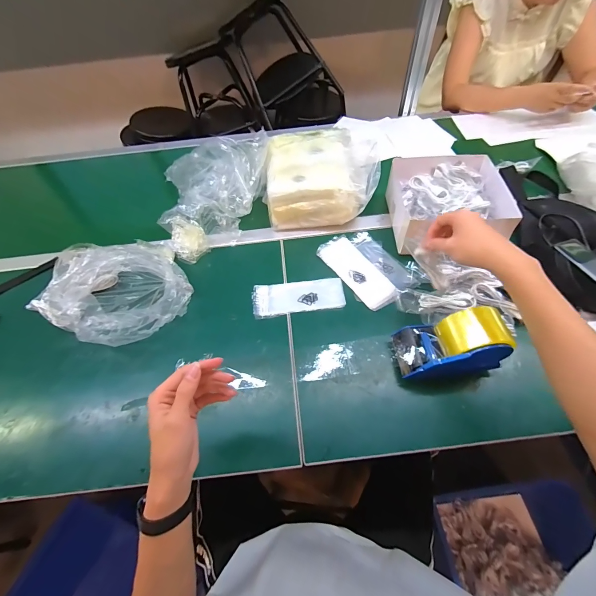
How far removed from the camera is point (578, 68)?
982mm

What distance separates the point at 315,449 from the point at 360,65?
199.1 cm

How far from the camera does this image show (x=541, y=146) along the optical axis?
815 millimetres

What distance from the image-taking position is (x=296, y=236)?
26.86 inches

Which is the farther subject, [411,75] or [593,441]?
[411,75]

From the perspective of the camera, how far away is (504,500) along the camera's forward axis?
1.089 metres

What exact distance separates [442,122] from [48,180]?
1582mm

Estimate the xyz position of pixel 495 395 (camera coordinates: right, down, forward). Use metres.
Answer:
(0.304, 0.150, 0.466)

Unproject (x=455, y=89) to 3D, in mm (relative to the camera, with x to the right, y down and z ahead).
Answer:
(496, -654, 952)

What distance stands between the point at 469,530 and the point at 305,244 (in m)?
1.101

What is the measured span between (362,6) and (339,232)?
1.537m

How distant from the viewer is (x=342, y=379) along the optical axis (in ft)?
1.589

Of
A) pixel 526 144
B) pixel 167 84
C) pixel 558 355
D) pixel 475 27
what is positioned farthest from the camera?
pixel 167 84

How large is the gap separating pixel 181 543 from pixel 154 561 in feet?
0.096

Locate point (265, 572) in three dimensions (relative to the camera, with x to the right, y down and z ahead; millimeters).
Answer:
(-38, 319, 352)

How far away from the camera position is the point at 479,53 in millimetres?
1018

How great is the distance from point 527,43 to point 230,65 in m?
1.119

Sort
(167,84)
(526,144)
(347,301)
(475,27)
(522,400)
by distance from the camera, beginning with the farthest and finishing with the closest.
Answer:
(167,84)
(475,27)
(526,144)
(347,301)
(522,400)

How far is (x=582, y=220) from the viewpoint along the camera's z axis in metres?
0.620

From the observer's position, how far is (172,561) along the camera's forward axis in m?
0.345

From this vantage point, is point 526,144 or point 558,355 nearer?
point 558,355

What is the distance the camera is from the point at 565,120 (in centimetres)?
85.2

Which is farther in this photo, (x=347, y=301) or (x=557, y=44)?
(x=557, y=44)
